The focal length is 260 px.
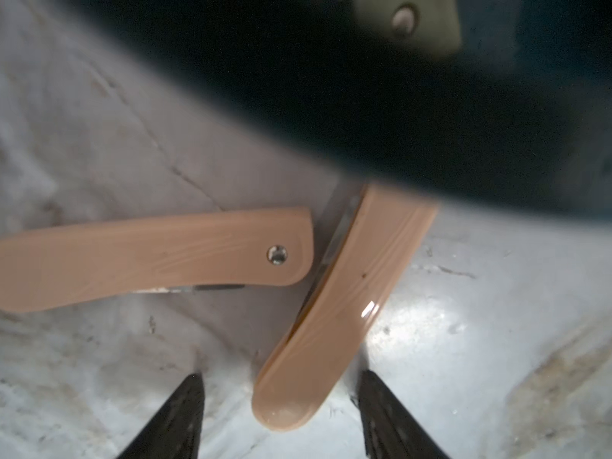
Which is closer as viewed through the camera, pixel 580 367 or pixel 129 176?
pixel 129 176

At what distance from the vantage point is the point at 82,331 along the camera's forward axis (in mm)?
77

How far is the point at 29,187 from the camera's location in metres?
0.066

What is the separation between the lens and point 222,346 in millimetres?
81

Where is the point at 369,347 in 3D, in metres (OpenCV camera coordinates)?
(0.020, 0.037, 0.086)

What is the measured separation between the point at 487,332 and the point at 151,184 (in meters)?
0.113

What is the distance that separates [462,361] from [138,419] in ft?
0.379

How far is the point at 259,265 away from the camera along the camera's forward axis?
0.071 metres

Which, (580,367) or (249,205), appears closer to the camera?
(249,205)

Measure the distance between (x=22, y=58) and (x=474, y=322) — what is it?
14.5 cm

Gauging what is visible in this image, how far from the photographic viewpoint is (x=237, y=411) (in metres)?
0.088

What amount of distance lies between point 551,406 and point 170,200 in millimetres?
147

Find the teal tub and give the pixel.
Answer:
(435,119)

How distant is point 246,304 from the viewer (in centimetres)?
7.8

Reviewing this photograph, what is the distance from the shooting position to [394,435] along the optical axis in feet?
0.220

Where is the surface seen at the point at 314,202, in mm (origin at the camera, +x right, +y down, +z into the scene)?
(2, -7, 73)

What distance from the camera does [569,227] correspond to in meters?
0.083

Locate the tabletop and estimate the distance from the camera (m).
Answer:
[78, 119], 0.063 m

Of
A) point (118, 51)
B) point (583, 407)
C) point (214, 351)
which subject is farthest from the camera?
point (583, 407)

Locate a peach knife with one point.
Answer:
(336, 302)
